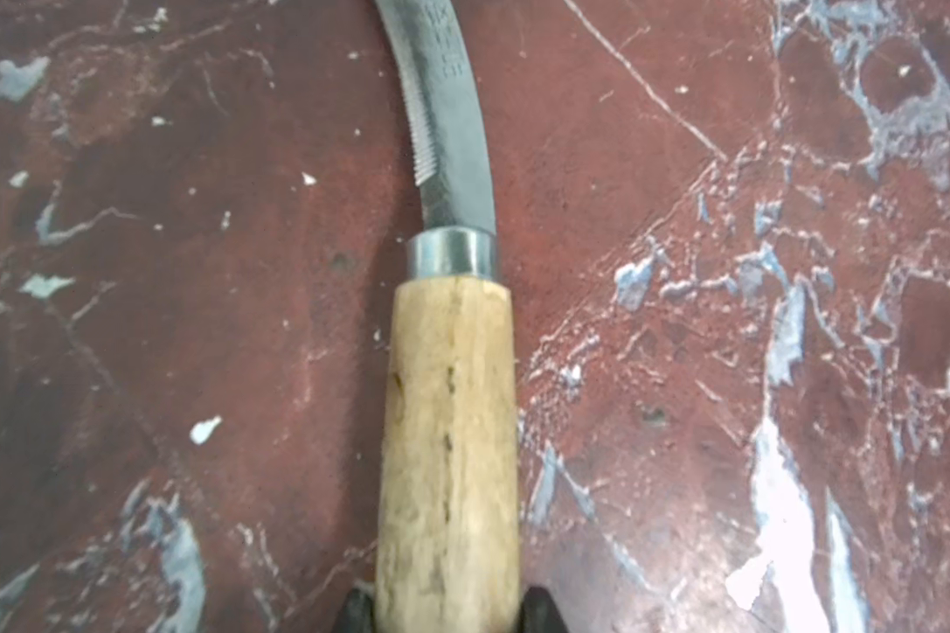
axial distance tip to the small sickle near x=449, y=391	1.2 cm
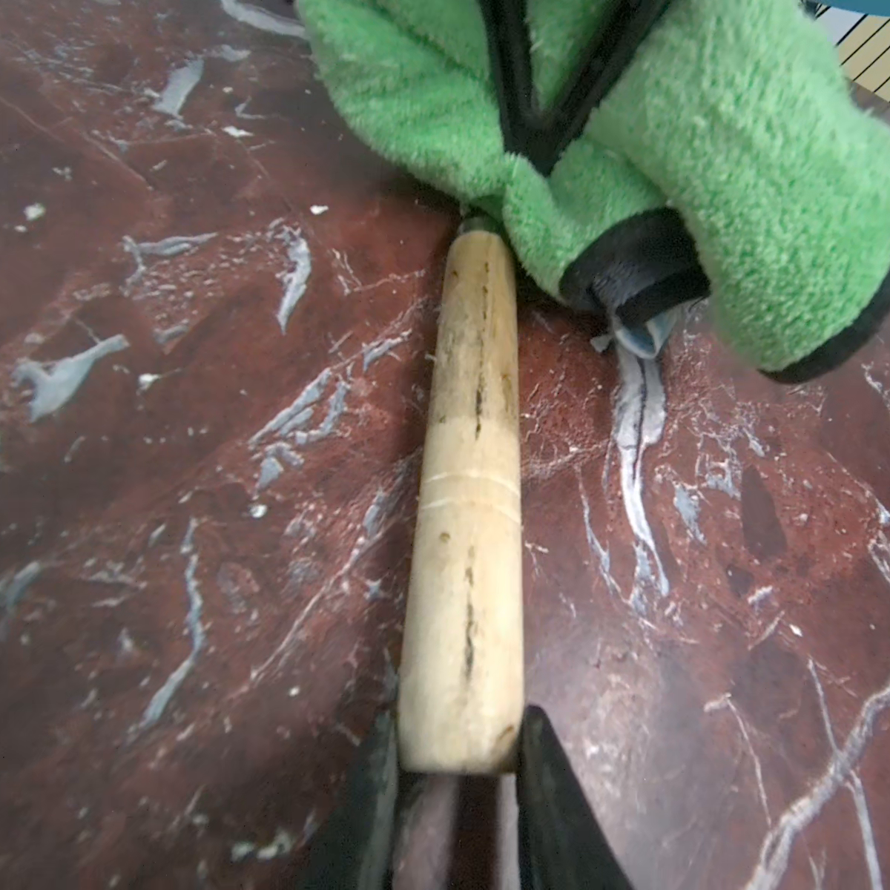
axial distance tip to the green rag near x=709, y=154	5.7 cm
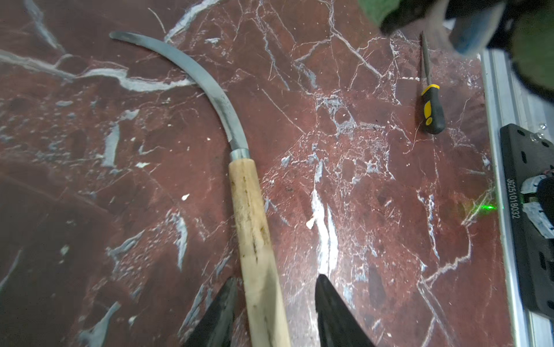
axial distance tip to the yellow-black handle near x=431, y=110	15.9 cm
